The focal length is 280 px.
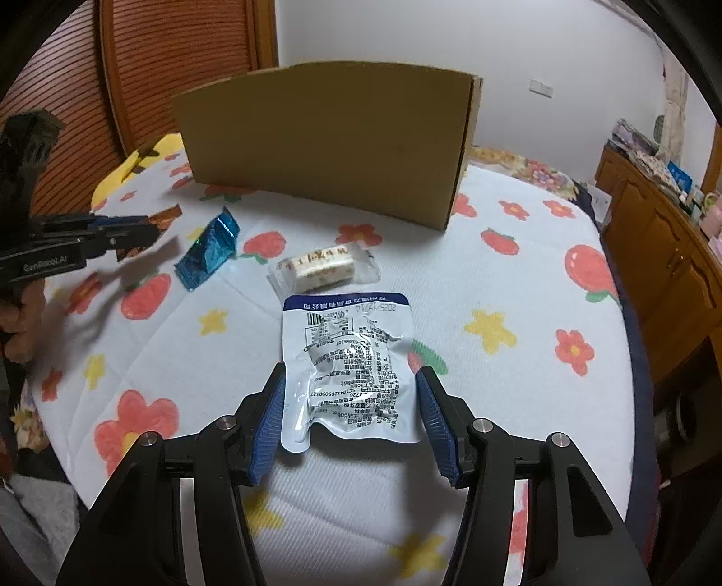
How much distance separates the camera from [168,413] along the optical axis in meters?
0.112

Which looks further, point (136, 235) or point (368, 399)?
point (136, 235)

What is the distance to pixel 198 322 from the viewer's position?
0.496 ft

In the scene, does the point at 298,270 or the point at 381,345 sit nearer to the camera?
the point at 381,345

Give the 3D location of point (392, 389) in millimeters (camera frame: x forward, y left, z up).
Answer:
(107, -16, -37)

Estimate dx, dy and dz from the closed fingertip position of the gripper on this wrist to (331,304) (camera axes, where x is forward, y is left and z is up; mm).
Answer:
(12, 12, 33)

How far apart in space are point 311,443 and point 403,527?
5.5cm

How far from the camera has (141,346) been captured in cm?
13.8

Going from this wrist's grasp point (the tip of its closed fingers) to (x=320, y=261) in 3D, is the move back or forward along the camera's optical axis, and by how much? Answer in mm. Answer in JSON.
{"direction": "forward", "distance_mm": 33}

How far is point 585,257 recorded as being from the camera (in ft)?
0.624

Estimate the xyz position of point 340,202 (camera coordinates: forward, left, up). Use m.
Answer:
(0.229, 0.012, 0.082)

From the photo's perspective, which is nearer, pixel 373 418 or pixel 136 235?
pixel 373 418

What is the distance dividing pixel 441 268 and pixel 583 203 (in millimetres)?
1161

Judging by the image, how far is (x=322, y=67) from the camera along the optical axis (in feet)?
0.456

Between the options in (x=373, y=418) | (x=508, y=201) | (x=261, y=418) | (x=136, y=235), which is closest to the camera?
(x=261, y=418)

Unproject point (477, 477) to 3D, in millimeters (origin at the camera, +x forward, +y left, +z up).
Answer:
(56, -32, -46)

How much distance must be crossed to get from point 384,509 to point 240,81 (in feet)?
0.966

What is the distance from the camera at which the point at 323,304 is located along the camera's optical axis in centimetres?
14.2

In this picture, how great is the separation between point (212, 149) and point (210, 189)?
0.161ft

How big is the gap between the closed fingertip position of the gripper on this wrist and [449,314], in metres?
0.065

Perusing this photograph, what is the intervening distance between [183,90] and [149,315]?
3.226 ft

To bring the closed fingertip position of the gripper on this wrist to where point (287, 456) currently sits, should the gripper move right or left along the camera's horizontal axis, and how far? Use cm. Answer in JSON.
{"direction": "left", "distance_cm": 3.0}

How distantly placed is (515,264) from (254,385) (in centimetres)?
19.2

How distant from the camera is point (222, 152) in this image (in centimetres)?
23.4

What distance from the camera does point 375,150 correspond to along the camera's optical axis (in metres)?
0.178

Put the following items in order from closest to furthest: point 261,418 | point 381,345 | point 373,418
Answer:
1. point 261,418
2. point 373,418
3. point 381,345

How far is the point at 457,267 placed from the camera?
18.0cm
